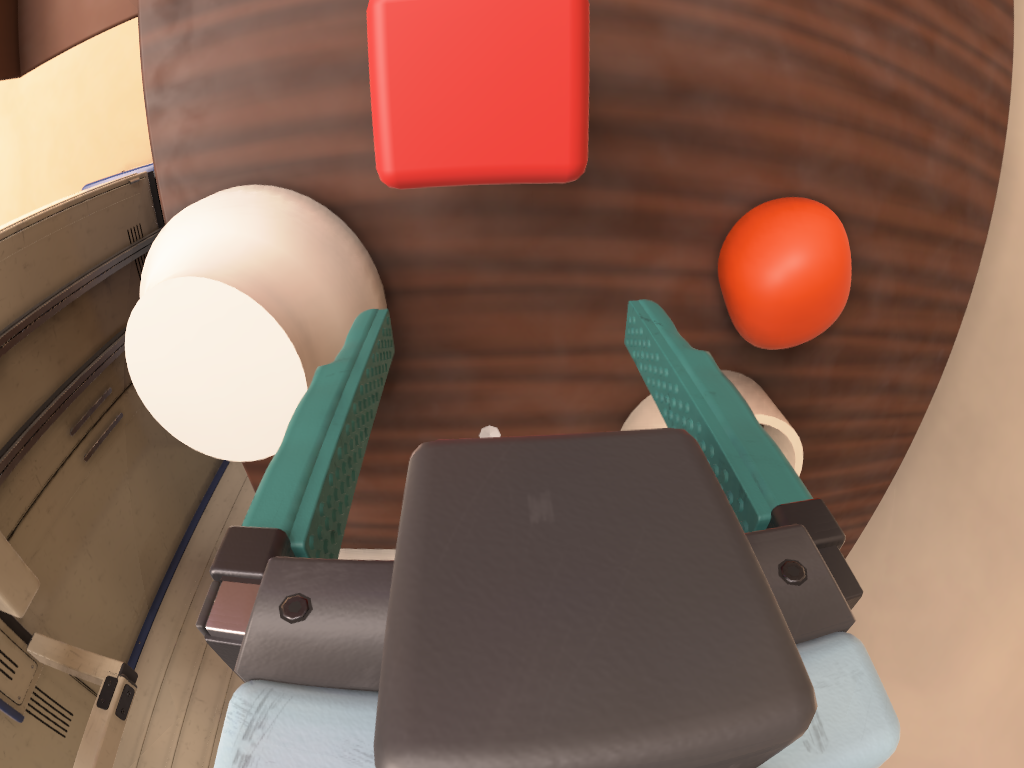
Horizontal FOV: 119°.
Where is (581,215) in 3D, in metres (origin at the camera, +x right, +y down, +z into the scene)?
(0.035, -0.085, 0.239)

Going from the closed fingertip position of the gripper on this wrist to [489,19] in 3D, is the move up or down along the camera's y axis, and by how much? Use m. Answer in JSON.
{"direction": "up", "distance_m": 0.087}

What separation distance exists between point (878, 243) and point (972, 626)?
525 mm

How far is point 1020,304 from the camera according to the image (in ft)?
1.073

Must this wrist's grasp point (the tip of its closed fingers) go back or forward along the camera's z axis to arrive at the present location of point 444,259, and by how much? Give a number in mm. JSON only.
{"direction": "forward", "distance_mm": 80}

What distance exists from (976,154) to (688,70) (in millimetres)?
240

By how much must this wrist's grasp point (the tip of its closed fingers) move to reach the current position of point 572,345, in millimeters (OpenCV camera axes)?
(35, -2, 112)

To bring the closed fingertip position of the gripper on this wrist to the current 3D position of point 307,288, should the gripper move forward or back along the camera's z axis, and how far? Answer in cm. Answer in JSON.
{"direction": "forward", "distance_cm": 3.8}

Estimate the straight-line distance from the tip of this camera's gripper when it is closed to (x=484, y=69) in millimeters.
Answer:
85

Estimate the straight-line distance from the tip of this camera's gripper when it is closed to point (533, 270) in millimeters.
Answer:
96

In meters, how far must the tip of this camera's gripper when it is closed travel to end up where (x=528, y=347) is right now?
0.112

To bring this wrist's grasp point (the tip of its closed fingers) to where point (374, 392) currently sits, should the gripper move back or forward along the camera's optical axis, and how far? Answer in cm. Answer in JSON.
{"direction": "back", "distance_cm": 3.0}

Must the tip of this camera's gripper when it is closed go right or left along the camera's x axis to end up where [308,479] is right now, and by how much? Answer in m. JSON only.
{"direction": "left", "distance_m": 0.040}

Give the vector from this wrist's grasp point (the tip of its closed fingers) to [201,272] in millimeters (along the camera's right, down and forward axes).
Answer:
(-130, -27, 8)

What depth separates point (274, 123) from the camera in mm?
201

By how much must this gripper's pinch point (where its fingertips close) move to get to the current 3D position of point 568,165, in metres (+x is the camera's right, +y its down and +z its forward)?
(0.018, -0.049, -0.023)

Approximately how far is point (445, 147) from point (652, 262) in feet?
0.493

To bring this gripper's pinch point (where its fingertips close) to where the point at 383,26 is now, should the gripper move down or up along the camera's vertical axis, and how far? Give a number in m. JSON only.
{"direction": "up", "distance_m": 0.087}

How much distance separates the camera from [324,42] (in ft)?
0.599

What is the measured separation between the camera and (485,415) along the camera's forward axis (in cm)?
30.2
